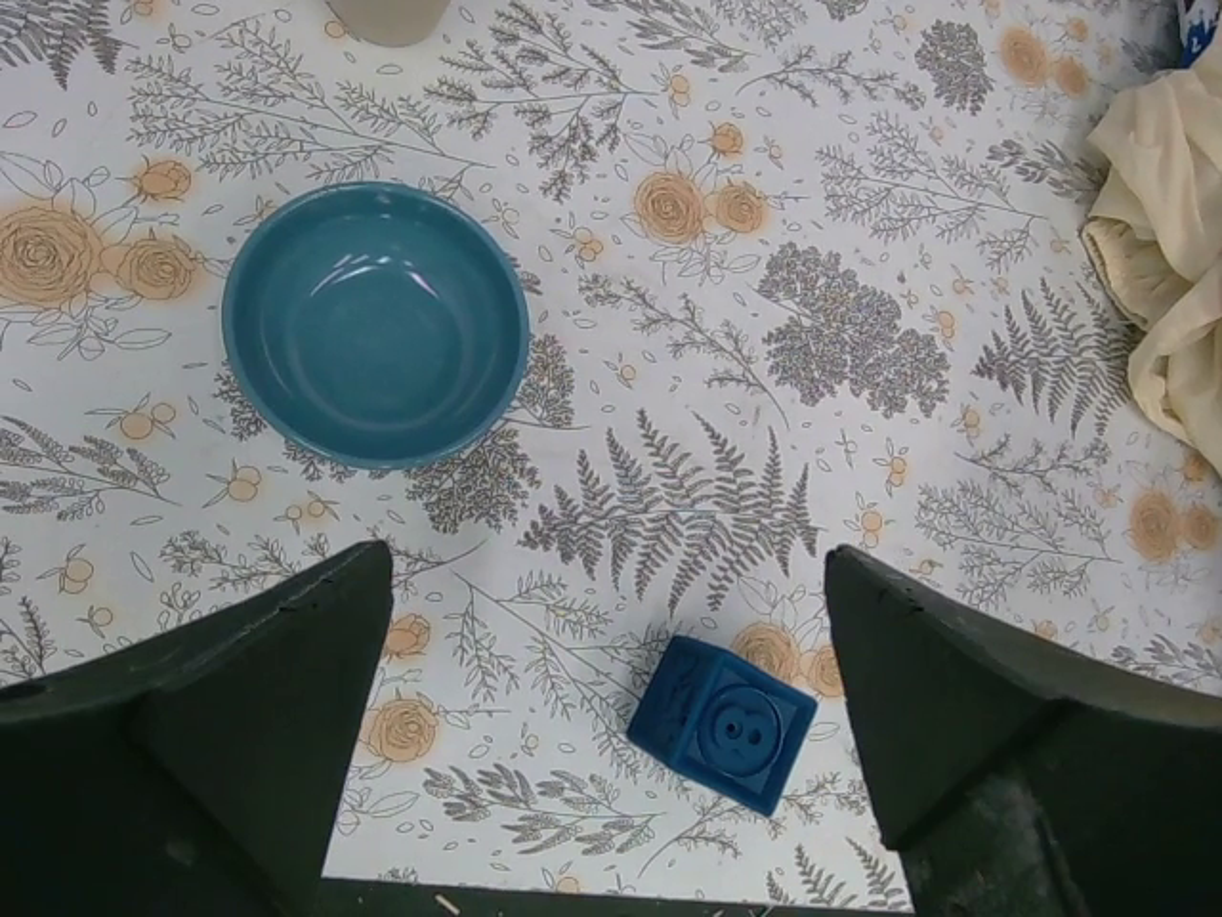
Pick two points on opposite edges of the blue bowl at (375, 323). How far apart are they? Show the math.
Real size: about 11.6 cm
Edge pixels: (222, 325), (527, 325)
Size in pixels = 527 - 222 = 305 px
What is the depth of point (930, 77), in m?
0.45
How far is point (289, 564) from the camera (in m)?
0.31
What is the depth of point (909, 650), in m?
0.11
